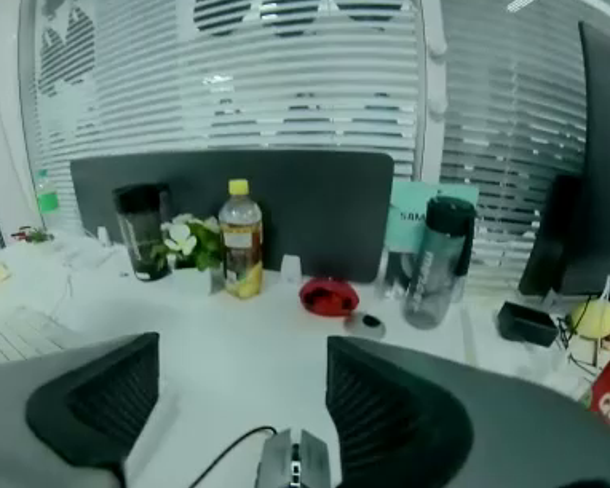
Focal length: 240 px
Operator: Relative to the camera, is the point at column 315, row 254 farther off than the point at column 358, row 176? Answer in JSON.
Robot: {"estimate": true}
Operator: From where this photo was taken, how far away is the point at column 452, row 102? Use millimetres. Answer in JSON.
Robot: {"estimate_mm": 353}
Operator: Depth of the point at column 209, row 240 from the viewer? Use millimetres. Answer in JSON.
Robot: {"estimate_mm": 374}
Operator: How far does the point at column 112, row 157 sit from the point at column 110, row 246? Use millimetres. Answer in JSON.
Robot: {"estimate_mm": 252}
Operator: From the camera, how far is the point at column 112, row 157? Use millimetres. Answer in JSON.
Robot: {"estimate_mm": 418}
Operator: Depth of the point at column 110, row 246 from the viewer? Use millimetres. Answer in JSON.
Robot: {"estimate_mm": 520}
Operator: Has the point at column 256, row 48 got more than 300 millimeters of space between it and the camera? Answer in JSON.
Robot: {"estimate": true}
